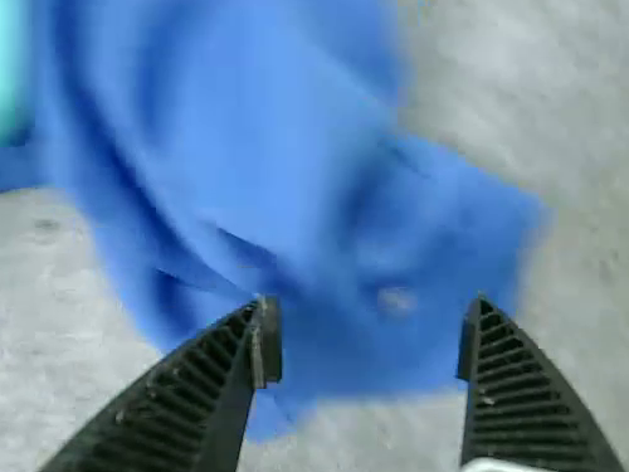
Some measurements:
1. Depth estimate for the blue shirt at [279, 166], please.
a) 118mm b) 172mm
b
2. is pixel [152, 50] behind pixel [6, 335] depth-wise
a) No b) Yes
a
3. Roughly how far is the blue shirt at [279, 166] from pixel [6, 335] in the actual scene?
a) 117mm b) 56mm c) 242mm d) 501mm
a
